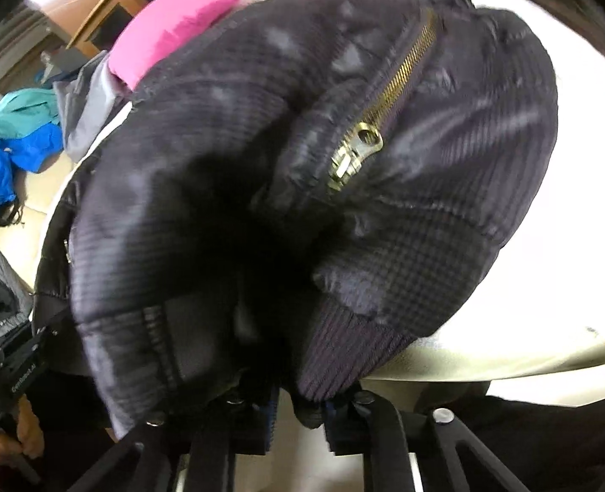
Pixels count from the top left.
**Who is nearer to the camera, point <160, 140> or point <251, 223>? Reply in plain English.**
That would be point <160, 140>.

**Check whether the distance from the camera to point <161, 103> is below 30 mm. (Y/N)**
N

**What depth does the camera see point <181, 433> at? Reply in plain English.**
Its depth is about 55 mm.

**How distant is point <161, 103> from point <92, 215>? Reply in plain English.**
Just about 43 mm.

